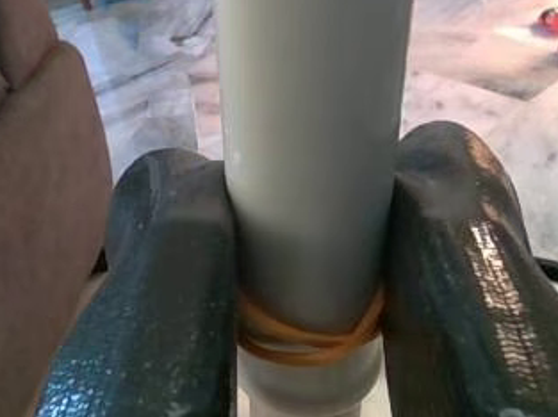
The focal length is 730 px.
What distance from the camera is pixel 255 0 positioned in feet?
0.221

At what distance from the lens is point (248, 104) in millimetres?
75

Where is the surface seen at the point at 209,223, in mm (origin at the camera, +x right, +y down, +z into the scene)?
(-8, 2, 80)

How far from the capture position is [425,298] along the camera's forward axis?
0.071 metres

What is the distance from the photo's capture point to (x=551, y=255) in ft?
3.848

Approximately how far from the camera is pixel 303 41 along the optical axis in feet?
0.224

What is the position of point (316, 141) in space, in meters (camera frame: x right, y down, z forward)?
(0.004, -0.007, 0.075)

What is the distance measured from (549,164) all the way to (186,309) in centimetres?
139.5

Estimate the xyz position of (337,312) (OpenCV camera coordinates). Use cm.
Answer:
(0.7, 1.3, 9.0)

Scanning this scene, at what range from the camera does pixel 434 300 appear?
70 mm

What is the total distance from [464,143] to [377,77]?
44 mm

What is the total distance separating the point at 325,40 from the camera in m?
0.068

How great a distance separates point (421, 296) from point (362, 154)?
16mm

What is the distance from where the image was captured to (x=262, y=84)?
2.85 inches

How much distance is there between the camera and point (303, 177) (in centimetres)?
7.7

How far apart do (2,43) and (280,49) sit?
1034 mm
